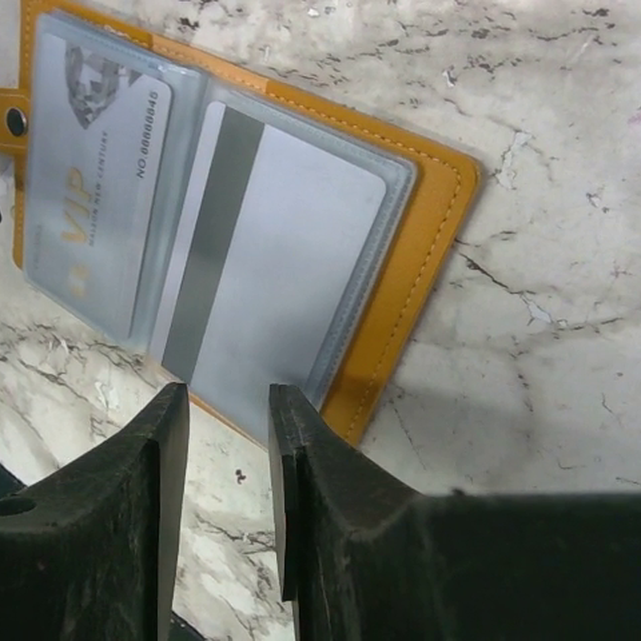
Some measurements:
Prompt: How should I move, left or right, to get my gripper in line with the credit card near (x=282, y=206)?
Response: right

Prompt: Along the gripper's pointing direction, how far is the fingertip plane from the credit card near (x=282, y=206)?
Response: 3.6 cm

